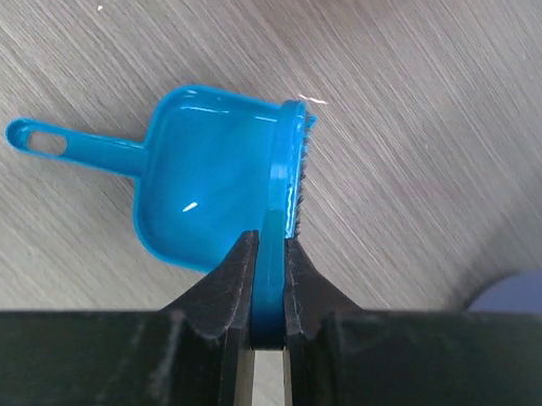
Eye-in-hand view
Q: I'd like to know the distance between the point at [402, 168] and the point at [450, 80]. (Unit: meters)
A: about 0.098 m
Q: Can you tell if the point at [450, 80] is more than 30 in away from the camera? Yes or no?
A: no
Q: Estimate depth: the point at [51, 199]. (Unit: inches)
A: about 9.9 in
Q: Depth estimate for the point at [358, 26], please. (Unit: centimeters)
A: about 33.1 cm
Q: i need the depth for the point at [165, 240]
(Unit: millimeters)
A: about 265 mm
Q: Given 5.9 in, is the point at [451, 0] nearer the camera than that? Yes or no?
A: no
